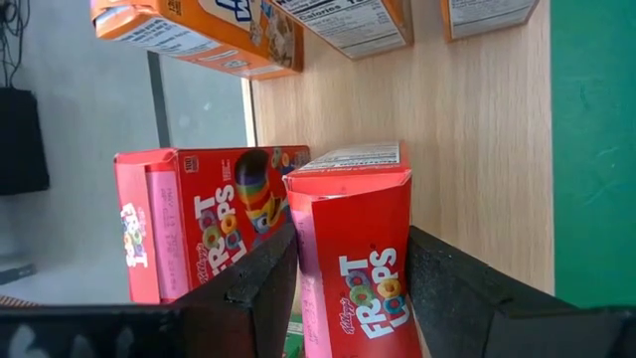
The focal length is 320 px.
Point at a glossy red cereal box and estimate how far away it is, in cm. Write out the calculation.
Pixel: (353, 250)
Endpoints: (300, 255), (406, 250)
Size in the image = √((406 − 300)² + (255 − 250)²) = 106 px
True size ≈ 3.2 cm
Distance = focal length × true size ÷ size in the image = 320 × 3.2 ÷ 106 = 9.7 cm
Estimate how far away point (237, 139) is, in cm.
130.1
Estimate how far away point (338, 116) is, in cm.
22.5
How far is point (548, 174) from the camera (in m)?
0.180
